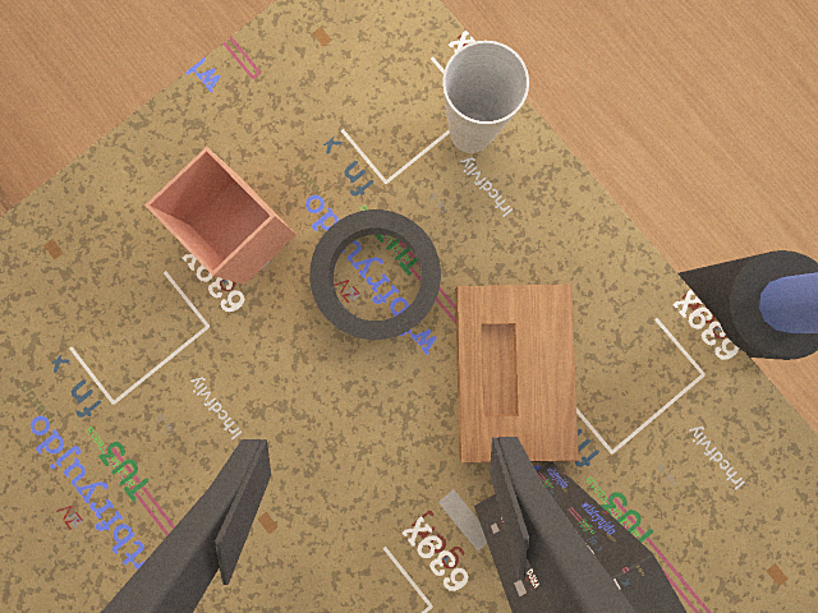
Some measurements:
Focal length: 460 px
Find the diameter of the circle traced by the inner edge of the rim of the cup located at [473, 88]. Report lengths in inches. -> 2.2
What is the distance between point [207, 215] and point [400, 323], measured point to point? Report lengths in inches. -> 7.6
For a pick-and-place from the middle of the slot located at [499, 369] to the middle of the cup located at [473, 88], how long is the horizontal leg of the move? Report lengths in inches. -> 8.1
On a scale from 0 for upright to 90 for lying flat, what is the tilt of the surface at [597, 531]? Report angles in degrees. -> 0
